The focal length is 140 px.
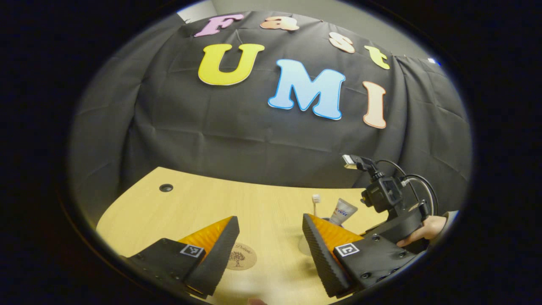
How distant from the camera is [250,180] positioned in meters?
0.782

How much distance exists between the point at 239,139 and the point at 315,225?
660 mm

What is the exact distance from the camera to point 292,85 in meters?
0.648

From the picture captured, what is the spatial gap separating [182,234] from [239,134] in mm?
595

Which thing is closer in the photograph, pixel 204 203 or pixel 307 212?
pixel 204 203

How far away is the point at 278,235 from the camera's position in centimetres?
33.7

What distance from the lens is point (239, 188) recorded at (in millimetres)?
580

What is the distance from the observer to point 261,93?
0.653 meters

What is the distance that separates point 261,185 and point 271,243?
0.367m

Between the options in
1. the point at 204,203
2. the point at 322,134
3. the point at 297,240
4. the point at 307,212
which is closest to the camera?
the point at 297,240

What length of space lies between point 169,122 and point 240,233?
768mm

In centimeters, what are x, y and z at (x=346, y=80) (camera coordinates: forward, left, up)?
(61.8, -46.0, 52.3)

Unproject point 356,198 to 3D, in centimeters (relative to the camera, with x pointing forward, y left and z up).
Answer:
(62.5, -48.2, -27.7)

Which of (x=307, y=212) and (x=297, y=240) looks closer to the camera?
(x=297, y=240)

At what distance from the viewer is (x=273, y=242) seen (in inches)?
11.92

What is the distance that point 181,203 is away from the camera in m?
0.368

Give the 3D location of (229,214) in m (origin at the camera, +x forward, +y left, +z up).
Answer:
(0.401, 0.141, -0.226)

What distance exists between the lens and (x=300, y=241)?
0.296 m

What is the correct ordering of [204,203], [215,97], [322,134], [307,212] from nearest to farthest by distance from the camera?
[204,203], [307,212], [215,97], [322,134]

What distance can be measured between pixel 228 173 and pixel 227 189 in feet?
0.696

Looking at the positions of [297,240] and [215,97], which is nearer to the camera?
[297,240]

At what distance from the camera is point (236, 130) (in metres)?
0.696

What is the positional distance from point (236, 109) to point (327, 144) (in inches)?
22.23
